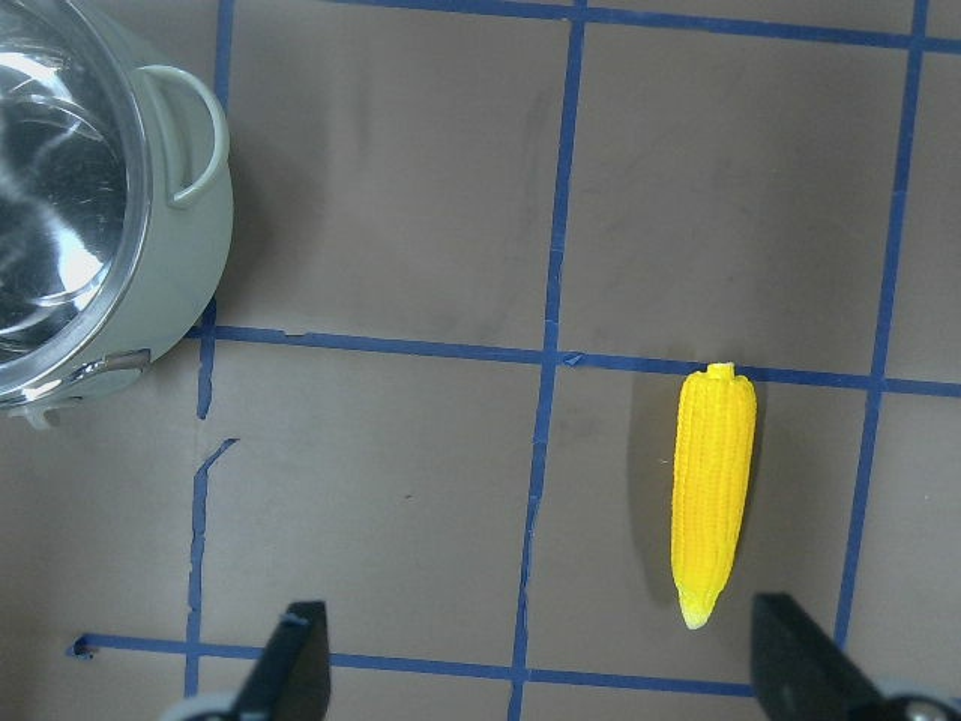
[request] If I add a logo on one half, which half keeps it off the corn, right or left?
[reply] left
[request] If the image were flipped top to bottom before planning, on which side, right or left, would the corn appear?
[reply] right
